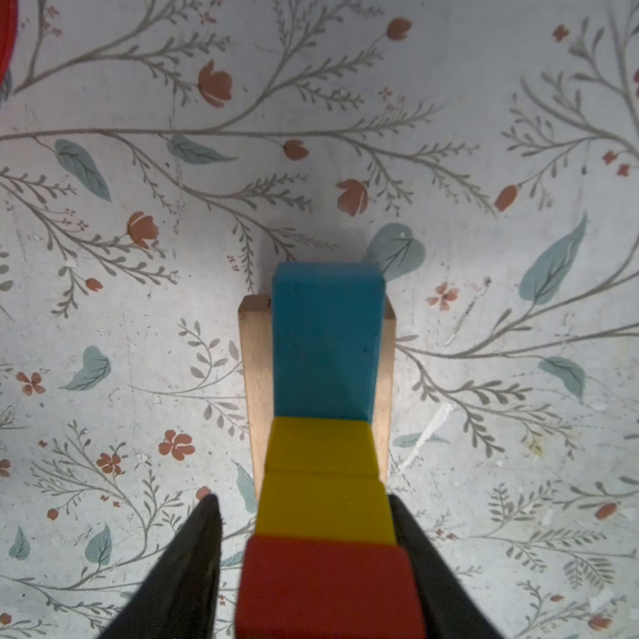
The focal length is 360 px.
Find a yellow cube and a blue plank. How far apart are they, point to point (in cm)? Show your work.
Yellow cube: at (310, 505), depth ≈ 7.8 cm
Blue plank: at (328, 299), depth ≈ 9.4 cm
Gap across the image ≈ 4.2 cm
Depth gap = 9.4 − 7.8 = 1.6 cm
Distance = √(gap across the image² + depth gap²) = √(4.2² + 1.6²) = 4.5 cm
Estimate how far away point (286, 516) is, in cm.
7.5
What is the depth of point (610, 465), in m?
0.163
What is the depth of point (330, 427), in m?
0.102
